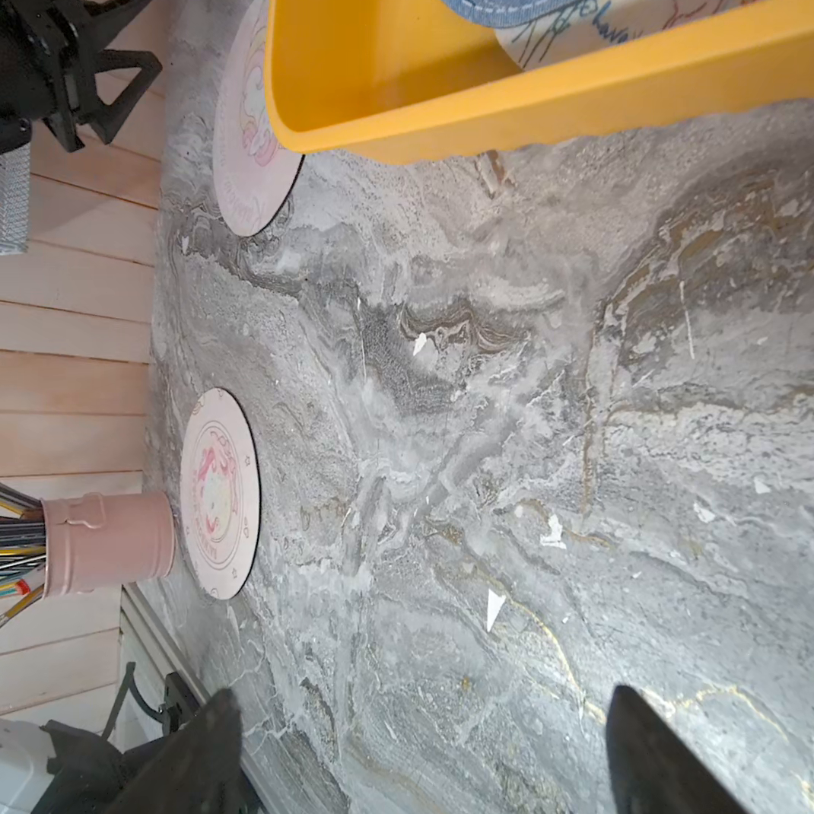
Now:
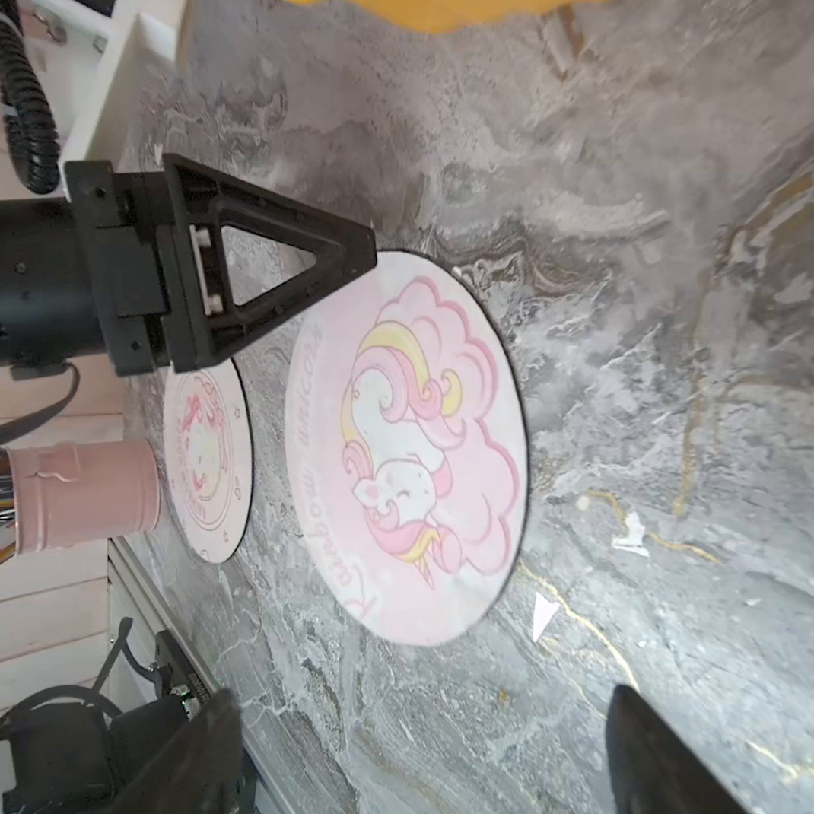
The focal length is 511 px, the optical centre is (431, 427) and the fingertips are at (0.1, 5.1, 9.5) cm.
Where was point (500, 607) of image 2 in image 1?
[462, 605]
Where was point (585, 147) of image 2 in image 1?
[508, 245]
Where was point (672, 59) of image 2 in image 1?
[560, 187]
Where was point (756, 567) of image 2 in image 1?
[636, 547]
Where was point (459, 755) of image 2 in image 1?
[433, 744]
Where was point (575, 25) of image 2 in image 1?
[498, 162]
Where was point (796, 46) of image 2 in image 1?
[633, 183]
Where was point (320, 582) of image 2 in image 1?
[317, 604]
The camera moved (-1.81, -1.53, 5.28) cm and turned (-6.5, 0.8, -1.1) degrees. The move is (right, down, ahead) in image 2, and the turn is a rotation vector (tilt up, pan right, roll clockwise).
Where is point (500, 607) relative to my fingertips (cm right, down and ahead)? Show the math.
In image 1: (462, 605)
Lens distortion: small
Corrected for the turn = (462, 605) rotated by (6.5, -0.8, 1.1) degrees = (451, 543)
Shift in y = 543 - 607 = -64 px
Pixels from centre = 543 - 427 = 116 px
Depth = (focal length * move down - pixels from centre * move ahead) / shift = (511 * (-1.53) - 116 * 5.28) / (-64) = (-781.83 - 612.48) / (-64) = -1394.31 / (-64) = 21.8 cm
Right of the camera: about 2.9 cm
Down from the camera: about 7.1 cm
Offset = (right, down, depth) - fingertips = (2.9, 7.1, 21.8) - (0.1, 5.1, 9.5) = (2.8, 2.0, 12.3) cm
Between the fingers? no
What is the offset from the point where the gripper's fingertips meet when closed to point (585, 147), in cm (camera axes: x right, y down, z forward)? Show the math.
In image 1: (508, 245)
Lens distortion: small
Corrected for the turn = (508, 245) rotated by (6.5, -0.8, 1.1) degrees = (508, 179)
Shift in x = 508 - 585 = -77 px
Pixels from centre = 508 - 431 = 77 px
Depth = (focal length * move right - pixels from centre * move ahead) / shift = (511 * (-1.81) - 77 * 5.28) / (-77) = (-924.91 - 406.56) / (-77) = -1331.47 / (-77) = 17.3 cm
Right of the camera: about 5.2 cm
Down from the camera: about -8.9 cm
Offset = (right, down, depth) - fingertips = (5.2, -8.9, 17.3) - (0.1, 5.1, 9.5) = (5.1, -14.0, 7.8) cm
Between the fingers? no
